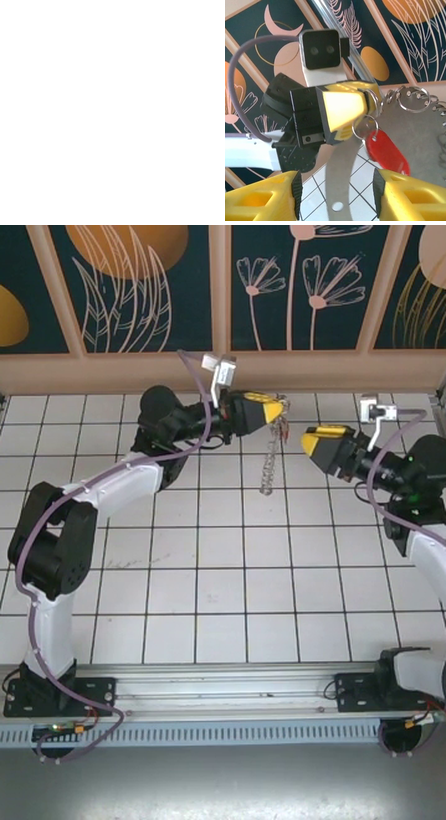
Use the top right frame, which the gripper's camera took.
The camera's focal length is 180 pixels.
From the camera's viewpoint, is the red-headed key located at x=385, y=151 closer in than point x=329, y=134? Yes
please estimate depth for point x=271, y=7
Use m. 0.759 m
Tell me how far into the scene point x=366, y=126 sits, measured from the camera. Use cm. 13.6 cm
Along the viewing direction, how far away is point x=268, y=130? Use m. 0.796 m
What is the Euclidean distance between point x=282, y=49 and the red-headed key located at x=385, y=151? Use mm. 769 mm
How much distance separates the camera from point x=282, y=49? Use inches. 31.1 in
